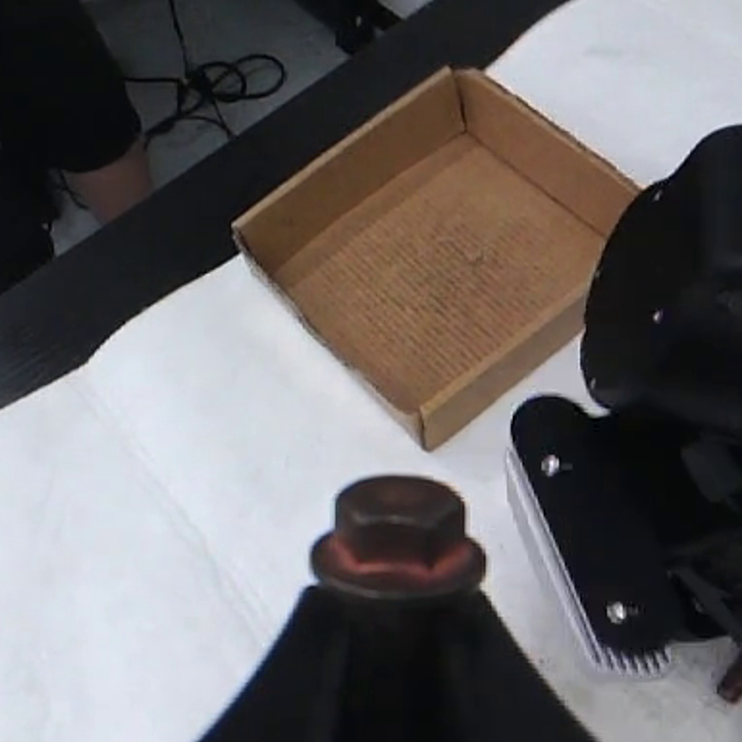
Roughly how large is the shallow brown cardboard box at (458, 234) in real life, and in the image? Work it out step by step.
Actual size ≈ 16.1 cm
Endpoints: (326, 343), (573, 140)
Size in pixels = √((573 - 326)² + (343 - 140)²) = 320 px
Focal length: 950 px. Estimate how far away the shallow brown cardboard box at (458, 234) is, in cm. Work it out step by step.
Distance from the camera = focal length · actual size / size in pixels = 950 · 16.1 / 320 = 47.8 cm
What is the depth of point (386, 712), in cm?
10.7
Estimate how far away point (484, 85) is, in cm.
50.9
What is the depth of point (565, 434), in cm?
26.1
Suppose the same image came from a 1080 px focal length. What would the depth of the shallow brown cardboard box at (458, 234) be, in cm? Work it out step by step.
Distance from the camera = focal length · actual size / size in pixels = 1080 · 16.1 / 320 = 54.3 cm
